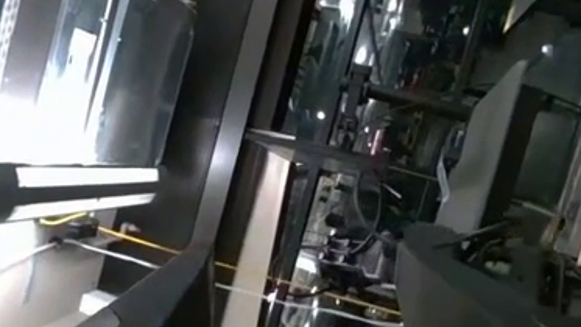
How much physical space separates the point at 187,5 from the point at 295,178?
1506 millimetres

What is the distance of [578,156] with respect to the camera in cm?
332.4

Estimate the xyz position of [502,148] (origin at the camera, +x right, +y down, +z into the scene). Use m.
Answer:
(0.408, -0.028, 1.001)

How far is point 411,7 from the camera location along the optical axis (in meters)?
3.810

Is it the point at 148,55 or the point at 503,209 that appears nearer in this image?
the point at 503,209

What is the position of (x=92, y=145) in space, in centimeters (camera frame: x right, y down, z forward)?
(-114.4, -10.3, 285.8)

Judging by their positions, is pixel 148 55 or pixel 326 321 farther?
pixel 326 321

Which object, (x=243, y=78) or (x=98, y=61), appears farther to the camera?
(x=243, y=78)

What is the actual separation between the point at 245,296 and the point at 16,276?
167.3 cm

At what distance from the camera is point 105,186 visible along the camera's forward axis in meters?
2.266

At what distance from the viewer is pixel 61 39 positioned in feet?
7.818

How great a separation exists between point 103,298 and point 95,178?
7.667ft

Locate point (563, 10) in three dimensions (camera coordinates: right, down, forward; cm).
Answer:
(124.3, -70.1, 238.5)

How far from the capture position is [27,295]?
128.28 inches

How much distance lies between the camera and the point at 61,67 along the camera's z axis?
2437 millimetres

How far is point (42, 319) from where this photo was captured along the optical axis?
3519 millimetres

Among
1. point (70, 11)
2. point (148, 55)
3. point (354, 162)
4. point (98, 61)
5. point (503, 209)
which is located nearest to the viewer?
point (503, 209)

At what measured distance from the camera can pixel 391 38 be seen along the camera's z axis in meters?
3.836

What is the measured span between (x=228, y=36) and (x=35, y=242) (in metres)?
1.977

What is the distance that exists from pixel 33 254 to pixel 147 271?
107.6 cm

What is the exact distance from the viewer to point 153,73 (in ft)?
10.943

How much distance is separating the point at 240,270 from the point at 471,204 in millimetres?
3062

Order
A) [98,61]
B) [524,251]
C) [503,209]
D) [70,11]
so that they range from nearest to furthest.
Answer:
[524,251], [503,209], [70,11], [98,61]
